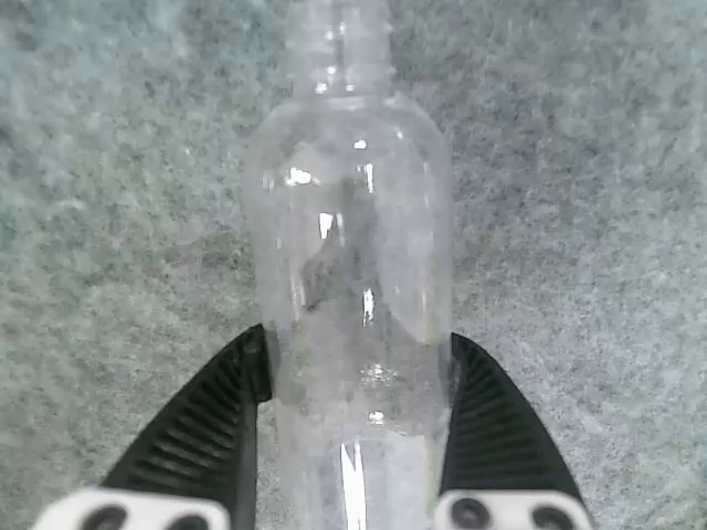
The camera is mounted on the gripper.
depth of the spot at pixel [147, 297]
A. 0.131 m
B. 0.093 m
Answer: A
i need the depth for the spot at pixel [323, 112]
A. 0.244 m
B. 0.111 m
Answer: B
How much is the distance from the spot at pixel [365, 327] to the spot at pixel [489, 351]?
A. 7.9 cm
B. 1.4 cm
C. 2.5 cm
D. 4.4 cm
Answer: D
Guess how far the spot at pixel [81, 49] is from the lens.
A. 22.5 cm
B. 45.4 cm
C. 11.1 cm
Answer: C
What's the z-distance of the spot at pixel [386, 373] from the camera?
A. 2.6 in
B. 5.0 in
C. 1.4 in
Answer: B
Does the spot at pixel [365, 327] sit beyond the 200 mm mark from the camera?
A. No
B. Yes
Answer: A
